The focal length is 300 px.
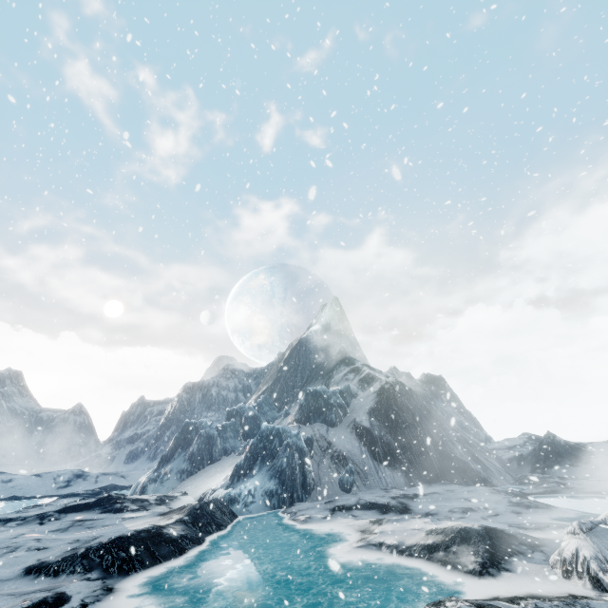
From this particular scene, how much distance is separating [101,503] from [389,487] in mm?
20795

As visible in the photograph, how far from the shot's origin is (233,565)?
471 inches

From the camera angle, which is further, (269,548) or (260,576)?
(269,548)

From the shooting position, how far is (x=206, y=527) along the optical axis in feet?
51.9

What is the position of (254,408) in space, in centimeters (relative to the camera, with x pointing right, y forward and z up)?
(-744, 4534, -1552)

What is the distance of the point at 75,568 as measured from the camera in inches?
416

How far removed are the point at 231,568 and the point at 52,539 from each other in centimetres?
1081

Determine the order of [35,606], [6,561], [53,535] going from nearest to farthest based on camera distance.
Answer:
[35,606], [6,561], [53,535]

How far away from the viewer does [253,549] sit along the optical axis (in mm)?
13836

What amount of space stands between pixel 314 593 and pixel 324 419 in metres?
24.4

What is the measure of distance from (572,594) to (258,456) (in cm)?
2207

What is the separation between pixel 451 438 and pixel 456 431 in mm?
2407

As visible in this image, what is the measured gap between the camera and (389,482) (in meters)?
24.9

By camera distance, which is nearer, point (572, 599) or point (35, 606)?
point (572, 599)

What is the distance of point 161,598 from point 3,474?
56641mm

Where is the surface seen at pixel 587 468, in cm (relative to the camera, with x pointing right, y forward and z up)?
(2664, 2856, -1549)

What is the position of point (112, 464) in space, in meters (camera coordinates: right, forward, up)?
(-44.90, 71.31, -37.55)

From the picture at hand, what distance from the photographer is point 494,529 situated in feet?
36.8

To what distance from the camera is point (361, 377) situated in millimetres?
42000

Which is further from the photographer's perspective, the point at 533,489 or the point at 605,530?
the point at 533,489

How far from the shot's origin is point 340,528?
1538 cm

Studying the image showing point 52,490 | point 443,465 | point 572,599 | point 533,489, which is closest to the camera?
point 572,599

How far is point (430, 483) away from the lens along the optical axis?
25812 millimetres
